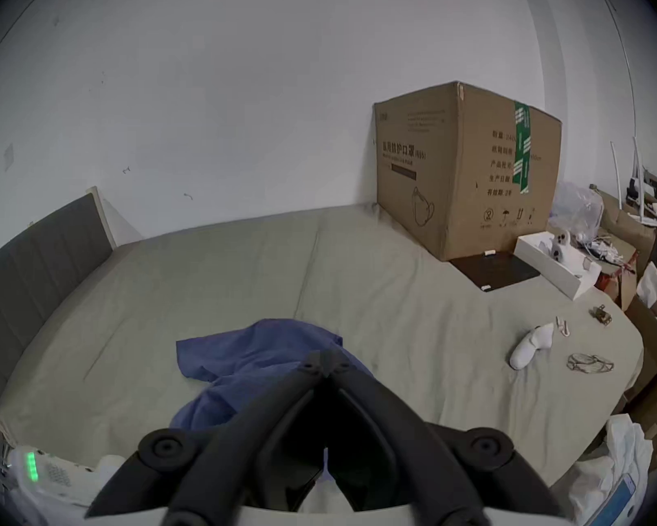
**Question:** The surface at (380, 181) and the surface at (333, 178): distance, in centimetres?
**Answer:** 22.6 cm

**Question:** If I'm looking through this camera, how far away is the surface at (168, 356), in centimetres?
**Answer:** 37.5 cm

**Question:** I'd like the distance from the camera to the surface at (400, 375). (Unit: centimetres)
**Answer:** 33.7 cm

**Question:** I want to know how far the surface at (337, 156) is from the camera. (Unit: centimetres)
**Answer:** 100.1 cm

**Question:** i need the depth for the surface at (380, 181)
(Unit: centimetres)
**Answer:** 104.0 cm

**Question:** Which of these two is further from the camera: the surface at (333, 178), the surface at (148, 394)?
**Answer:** the surface at (333, 178)

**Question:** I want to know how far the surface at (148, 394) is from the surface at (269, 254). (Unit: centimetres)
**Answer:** 51.9 cm

